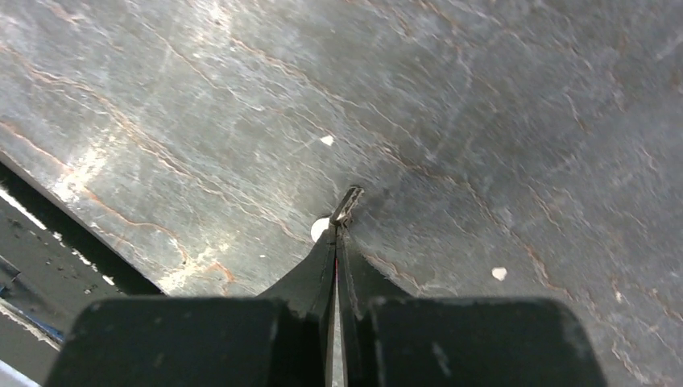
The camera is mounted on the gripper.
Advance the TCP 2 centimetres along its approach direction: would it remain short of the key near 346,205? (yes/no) no
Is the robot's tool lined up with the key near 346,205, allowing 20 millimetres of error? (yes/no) yes
